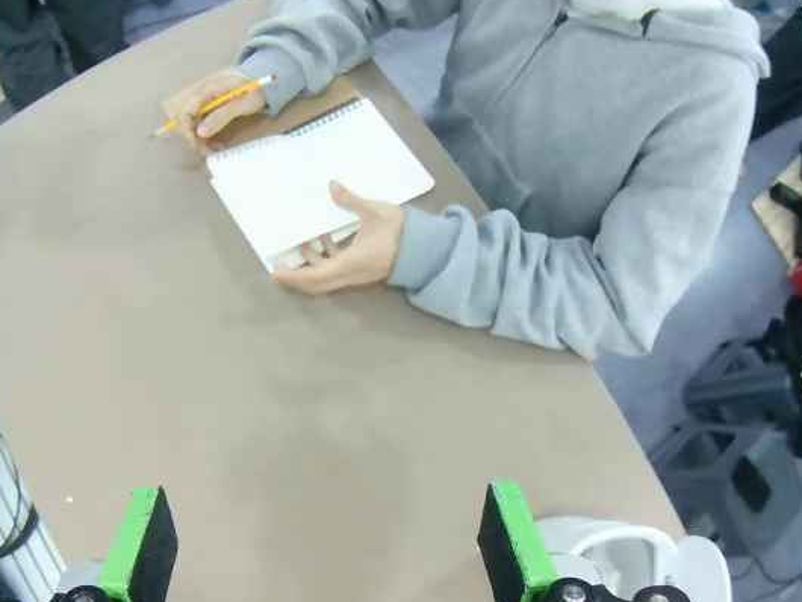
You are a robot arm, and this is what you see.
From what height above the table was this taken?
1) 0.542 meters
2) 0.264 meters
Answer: 1) 0.542 meters
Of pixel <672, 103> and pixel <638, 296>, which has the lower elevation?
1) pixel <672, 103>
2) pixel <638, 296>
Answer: 2) pixel <638, 296>
